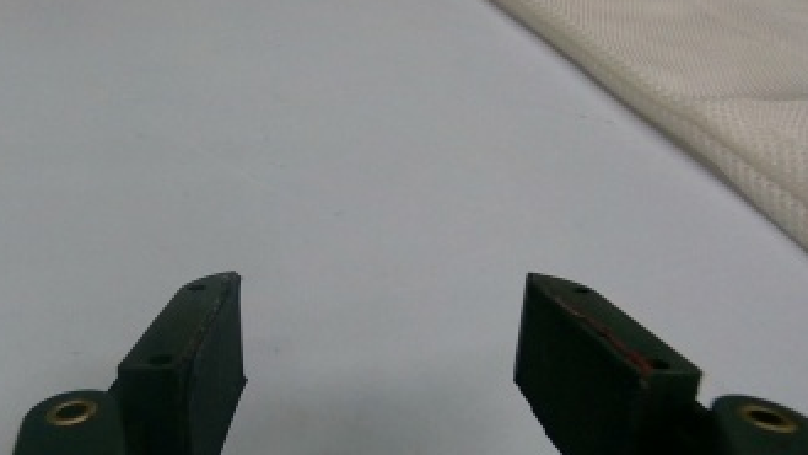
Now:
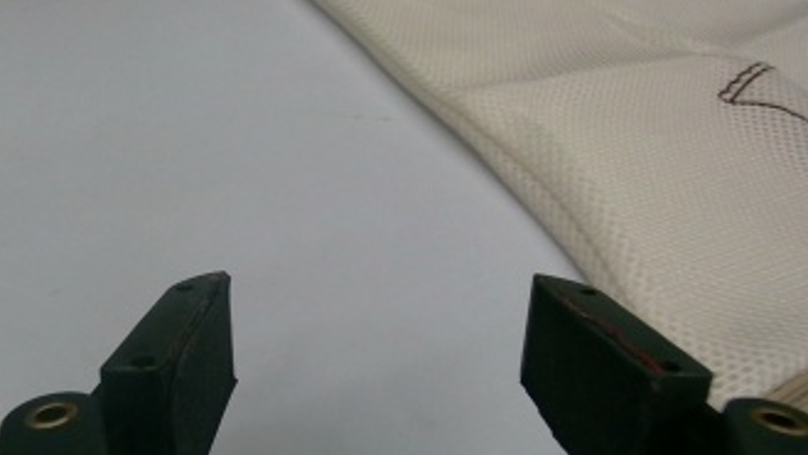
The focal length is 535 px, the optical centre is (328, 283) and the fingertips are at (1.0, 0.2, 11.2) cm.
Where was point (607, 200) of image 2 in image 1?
out of view
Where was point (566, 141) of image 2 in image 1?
out of view
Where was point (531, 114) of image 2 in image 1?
[780, 126]
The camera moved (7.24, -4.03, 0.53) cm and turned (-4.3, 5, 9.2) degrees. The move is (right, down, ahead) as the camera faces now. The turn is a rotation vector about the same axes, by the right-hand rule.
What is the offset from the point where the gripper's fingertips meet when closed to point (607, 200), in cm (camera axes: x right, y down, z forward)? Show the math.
Match in image 1: out of view, so can't triangulate
Depth ≈ 22.3 cm
Right of the camera = (x - centre x) × depth / focal length = (607 - 328) × 22.3 / 535 = 11.6 cm
Down from the camera = (y - centre y) × depth / focal length = (200 - 283) × 22.3 / 535 = -3.5 cm
From the fingertips = (right, down, depth) - fingertips = (11.6, -3.5, 22.3) - (1.0, 0.2, 11.2) = (10.6, -3.7, 11.1) cm
Between the fingers? no
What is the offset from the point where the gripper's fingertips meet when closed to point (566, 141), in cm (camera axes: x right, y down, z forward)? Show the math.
Match in image 1: out of view, so can't triangulate
Depth ≈ 24.3 cm
Right of the camera = (x - centre x) × depth / focal length = (566 - 328) × 24.3 / 535 = 10.8 cm
Down from the camera = (y - centre y) × depth / focal length = (141 - 283) × 24.3 / 535 = -6.4 cm
From the fingertips = (right, down, depth) - fingertips = (10.8, -6.4, 24.3) - (1.0, 0.2, 11.2) = (9.8, -6.6, 13.1) cm
Between the fingers? no
